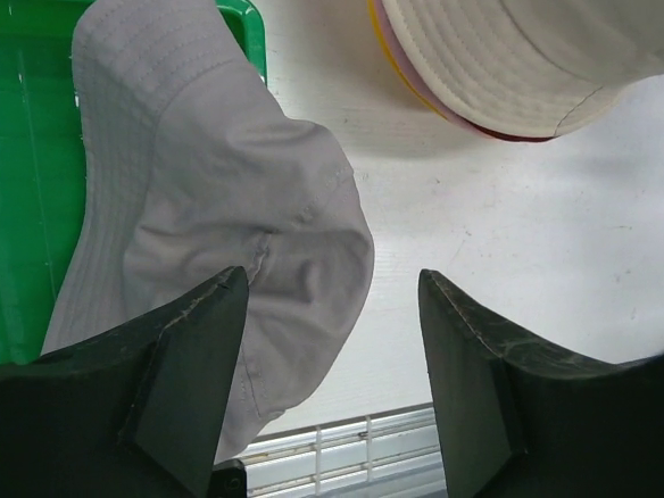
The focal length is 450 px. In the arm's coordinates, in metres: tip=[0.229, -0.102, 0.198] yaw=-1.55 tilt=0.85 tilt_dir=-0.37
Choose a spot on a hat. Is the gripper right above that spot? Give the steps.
Hat: at (205, 182)
Going straight down, the gripper lands at: (279, 249)
Offset right in the image ≈ -0.032 m
Offset up in the image ≈ 0.031 m
Image right, in the arm's axes = (cos(yaw), sin(yaw)) = (cos(-1.55), sin(-1.55)) = (0.021, -1.000)
Image up, in the arm's axes = (-sin(yaw), cos(yaw)) = (1.000, 0.021)
Move = offset right * image right + offset up * image up = -0.032 * (0.021, -1.000) + 0.031 * (1.000, 0.021) = (0.030, 0.033) m
Goal = tip + move = (0.229, -0.102) + (0.030, 0.033) = (0.259, -0.069) m
Length of the move = sqrt(0.030^2 + 0.033^2) = 0.045 m
Lined up (within 0.02 m)? 0.045 >= 0.02, so no
